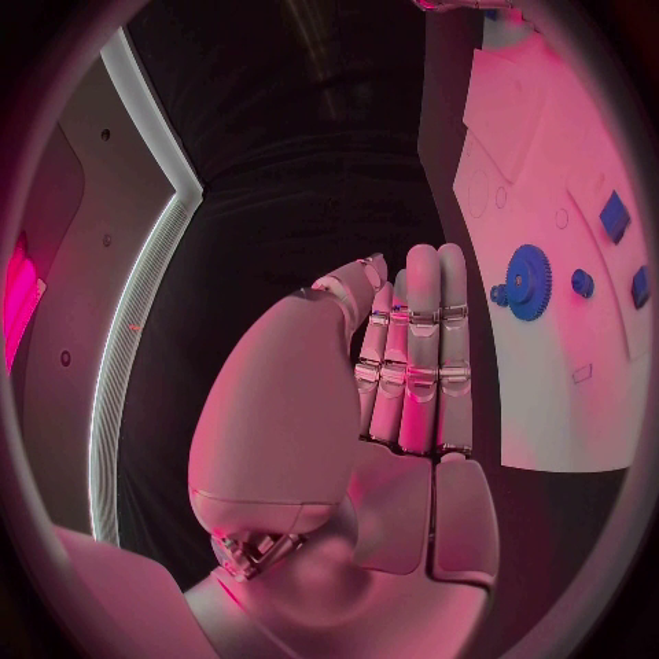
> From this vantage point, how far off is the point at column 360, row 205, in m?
0.814 meters.
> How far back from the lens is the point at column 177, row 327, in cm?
79.3 centimeters.
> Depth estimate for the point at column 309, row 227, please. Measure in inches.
33.2 inches.
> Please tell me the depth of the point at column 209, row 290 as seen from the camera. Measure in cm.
84.1 centimeters.
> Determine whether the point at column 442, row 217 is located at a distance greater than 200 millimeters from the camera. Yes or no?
Yes.
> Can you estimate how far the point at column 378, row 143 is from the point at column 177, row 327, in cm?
139.0 centimeters.
